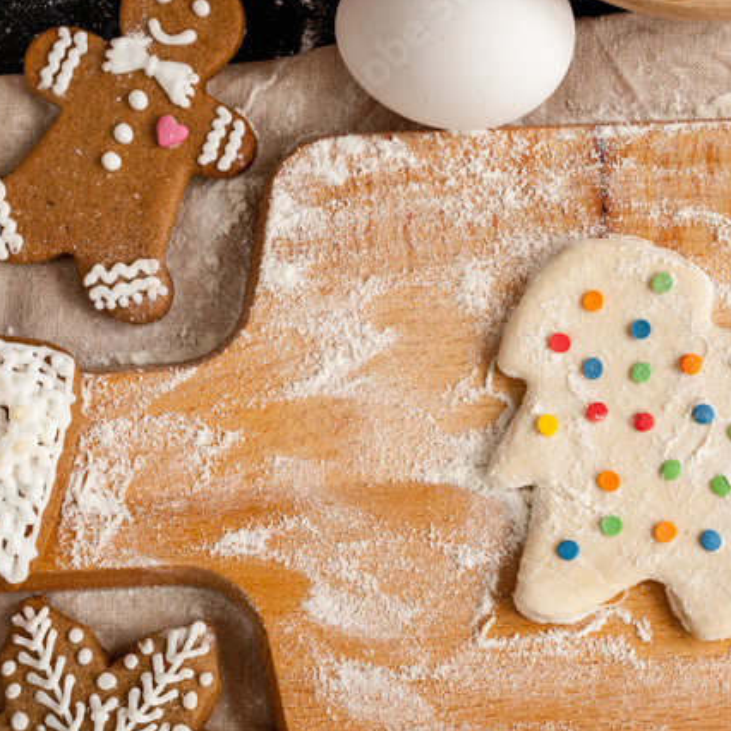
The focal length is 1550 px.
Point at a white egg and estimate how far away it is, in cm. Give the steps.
Pixel: (455, 31)
Opposite edges: (335, 18), (572, 43)
Size in the image = √((572 - 335)² + (43 - 18)²) = 238 px
True size ≈ 5.9 cm
Depth = focal length · true size / size in the image = 1550 · 5.9 / 238 = 38.4 cm
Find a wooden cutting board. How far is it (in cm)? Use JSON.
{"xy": [625, 694], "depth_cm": 39.8}
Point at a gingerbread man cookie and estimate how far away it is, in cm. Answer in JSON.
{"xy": [122, 138], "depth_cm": 41.7}
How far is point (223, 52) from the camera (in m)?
0.42
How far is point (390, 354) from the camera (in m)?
0.41
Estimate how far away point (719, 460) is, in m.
0.40
